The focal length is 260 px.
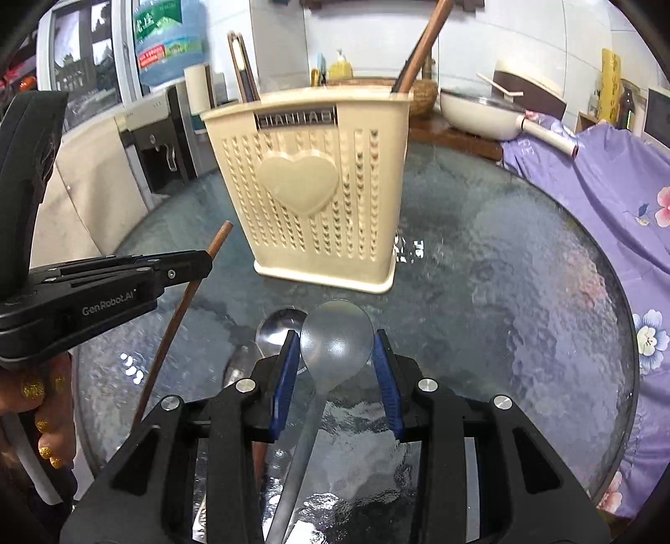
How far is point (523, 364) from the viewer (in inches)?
6.12

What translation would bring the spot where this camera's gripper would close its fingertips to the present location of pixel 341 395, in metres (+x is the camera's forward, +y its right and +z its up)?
(0.030, 0.004, -0.048)

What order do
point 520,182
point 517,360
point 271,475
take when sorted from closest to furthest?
1. point 271,475
2. point 517,360
3. point 520,182

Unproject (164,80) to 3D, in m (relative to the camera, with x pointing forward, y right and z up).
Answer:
(0.572, -0.603, 0.675)

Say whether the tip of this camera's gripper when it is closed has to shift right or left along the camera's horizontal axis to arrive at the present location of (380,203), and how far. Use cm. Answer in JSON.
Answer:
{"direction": "right", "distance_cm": 2.8}

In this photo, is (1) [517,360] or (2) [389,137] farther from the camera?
(1) [517,360]

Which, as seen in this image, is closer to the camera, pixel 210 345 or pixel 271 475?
pixel 271 475

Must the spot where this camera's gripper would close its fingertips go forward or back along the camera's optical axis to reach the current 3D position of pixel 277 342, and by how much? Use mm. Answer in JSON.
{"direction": "forward", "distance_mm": 39}

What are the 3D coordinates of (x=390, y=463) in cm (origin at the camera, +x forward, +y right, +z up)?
(12.3, 3.4, -11.8)

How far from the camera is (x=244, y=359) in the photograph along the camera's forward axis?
0.524ft

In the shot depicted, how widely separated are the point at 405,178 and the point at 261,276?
0.28m

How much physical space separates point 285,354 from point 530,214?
0.40m

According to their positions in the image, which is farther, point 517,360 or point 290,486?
point 517,360

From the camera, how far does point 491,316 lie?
19.2cm

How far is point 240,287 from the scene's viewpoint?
23.8 cm

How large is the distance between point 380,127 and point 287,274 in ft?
0.51

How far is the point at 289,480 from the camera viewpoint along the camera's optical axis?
4.64 inches

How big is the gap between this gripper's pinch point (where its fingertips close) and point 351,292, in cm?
9.8

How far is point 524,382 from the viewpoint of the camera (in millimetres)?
145

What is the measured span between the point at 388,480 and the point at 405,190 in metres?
0.35

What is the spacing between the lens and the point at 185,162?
720 millimetres

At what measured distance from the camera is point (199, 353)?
18.6cm

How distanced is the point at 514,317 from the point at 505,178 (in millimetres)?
351

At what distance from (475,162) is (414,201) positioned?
0.26 m

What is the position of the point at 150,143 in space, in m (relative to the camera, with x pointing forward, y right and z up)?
(0.689, -0.685, 0.471)

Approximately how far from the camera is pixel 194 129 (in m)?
0.67

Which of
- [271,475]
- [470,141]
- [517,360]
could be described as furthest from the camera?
[470,141]
